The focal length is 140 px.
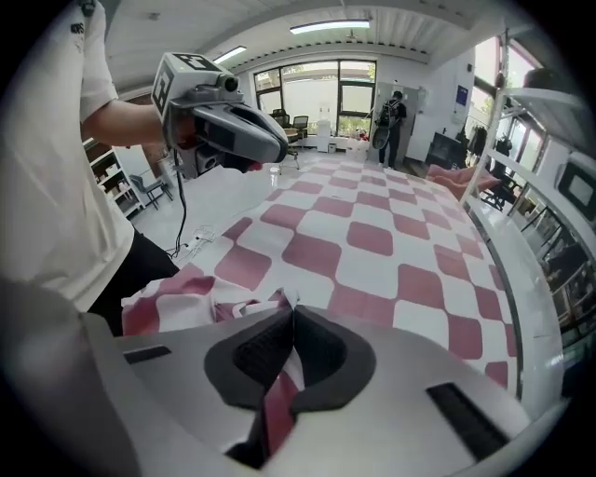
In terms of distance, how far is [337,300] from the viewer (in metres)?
0.167

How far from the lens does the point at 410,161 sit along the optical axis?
2.513 meters

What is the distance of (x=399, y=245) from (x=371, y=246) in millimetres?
57

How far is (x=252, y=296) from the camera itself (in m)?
0.176

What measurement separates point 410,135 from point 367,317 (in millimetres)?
3900

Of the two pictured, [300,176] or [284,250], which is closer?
[284,250]

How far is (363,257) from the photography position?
0.690 feet

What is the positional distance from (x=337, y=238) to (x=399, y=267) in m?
0.114

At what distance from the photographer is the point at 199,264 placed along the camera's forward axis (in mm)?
213

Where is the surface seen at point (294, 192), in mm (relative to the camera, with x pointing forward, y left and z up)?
(362, 6, 115)

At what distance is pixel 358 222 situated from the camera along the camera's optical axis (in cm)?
27.0

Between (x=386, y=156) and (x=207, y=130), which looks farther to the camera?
(x=386, y=156)

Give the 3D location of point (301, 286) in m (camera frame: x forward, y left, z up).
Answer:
(0.184, -0.006, -0.068)

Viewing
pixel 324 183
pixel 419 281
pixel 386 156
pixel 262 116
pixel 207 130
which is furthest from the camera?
pixel 386 156

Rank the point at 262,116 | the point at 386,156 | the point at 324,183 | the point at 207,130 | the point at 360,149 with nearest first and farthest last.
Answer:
the point at 207,130 < the point at 262,116 < the point at 324,183 < the point at 386,156 < the point at 360,149

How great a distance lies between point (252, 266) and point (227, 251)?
6.3 cm

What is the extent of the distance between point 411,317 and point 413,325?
1.2 centimetres

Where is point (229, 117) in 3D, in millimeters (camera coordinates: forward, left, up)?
(102, 63, 111)

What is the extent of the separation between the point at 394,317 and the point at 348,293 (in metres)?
0.068

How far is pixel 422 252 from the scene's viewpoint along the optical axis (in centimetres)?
20.5

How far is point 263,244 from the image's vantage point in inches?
9.44

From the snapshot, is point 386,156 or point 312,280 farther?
point 386,156

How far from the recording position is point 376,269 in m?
0.194
